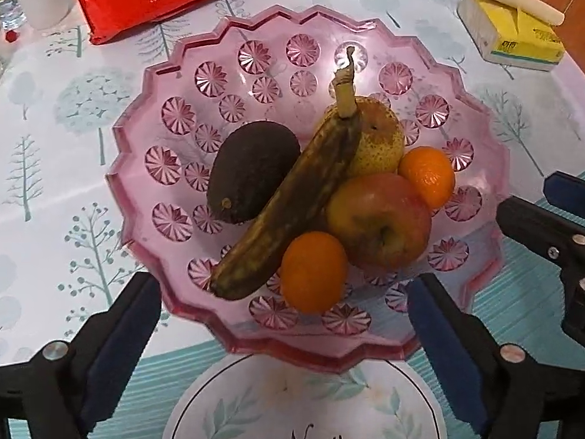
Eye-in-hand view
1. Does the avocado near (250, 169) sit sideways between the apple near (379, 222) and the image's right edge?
no
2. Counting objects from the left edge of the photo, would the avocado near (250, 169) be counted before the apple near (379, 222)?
yes
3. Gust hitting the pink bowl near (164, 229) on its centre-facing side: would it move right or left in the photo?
left
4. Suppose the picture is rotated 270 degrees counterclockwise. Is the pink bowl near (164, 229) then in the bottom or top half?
top
